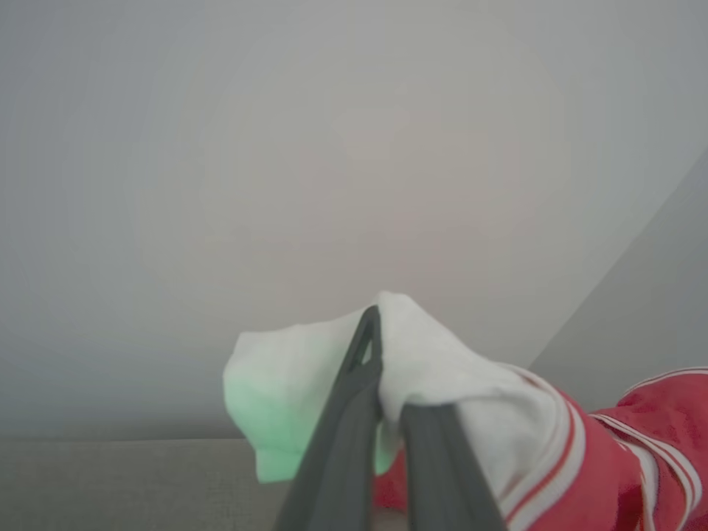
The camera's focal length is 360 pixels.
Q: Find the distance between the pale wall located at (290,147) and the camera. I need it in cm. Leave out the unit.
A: 31.2
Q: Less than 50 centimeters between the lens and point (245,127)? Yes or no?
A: yes
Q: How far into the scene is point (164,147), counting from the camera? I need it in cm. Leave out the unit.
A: 30.0
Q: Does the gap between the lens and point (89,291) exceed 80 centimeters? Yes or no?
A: no
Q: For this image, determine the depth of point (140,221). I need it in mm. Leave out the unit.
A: 335
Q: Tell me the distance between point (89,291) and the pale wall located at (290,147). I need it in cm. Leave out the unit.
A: 23.9
